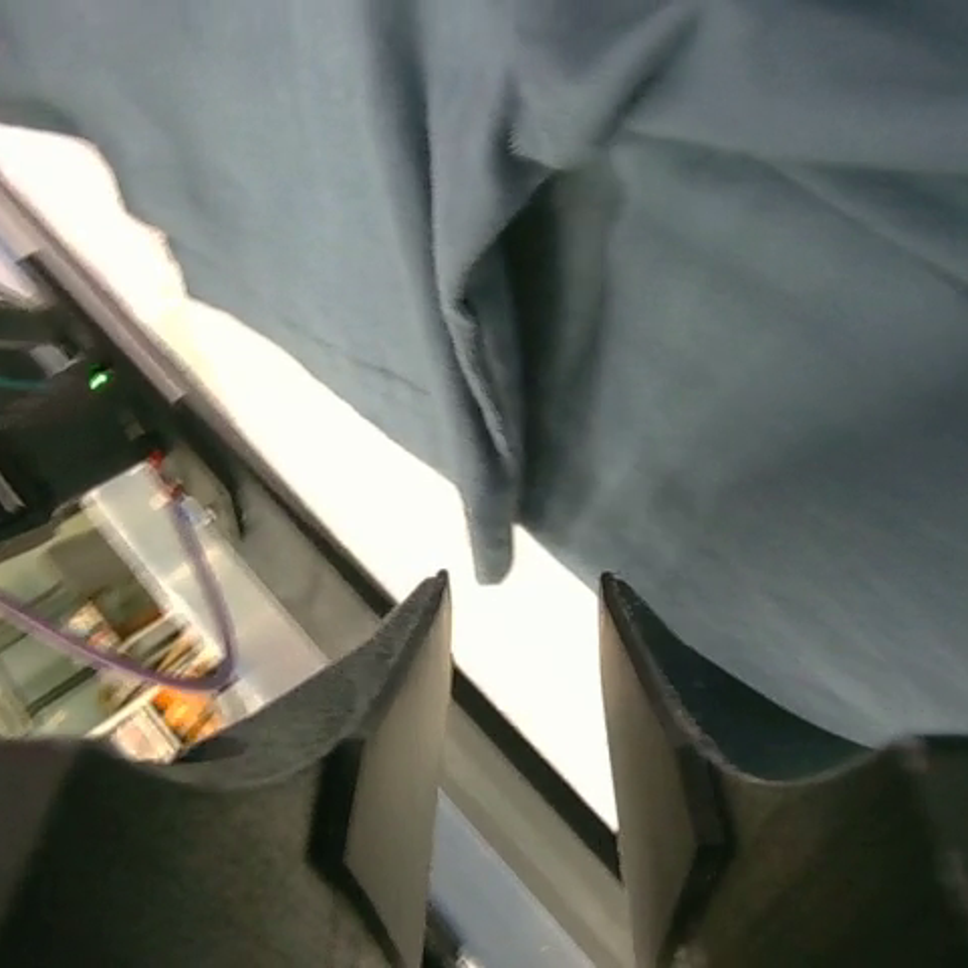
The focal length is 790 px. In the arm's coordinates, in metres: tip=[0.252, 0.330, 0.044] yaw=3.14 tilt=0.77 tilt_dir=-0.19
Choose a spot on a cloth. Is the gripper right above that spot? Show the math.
Cloth: at (799, 303)
Spot straight below the gripper: (626, 511)
Error right in the image ≈ 0.028 m
Error up in the image ≈ 0.061 m
Image right, in the arm's axes = (cos(yaw), sin(yaw)) = (cos(3.14), sin(3.14)) = (-1.000, 0.002)
Image up, in the arm's axes = (-sin(yaw), cos(yaw)) = (-0.002, -1.000)
Move = error right × image right + error up × image up = 0.028 × (-1.000, 0.002) + 0.061 × (-0.002, -1.000) = (-0.028, -0.061) m
New position = tip + move = (0.252, 0.330) + (-0.028, -0.061) = (0.224, 0.269) m
Distance to move = √((-0.028)² + (-0.061)²) = 0.067 m
Lined up (within 0.02 m)? 0.067 ≥ 0.02, so no
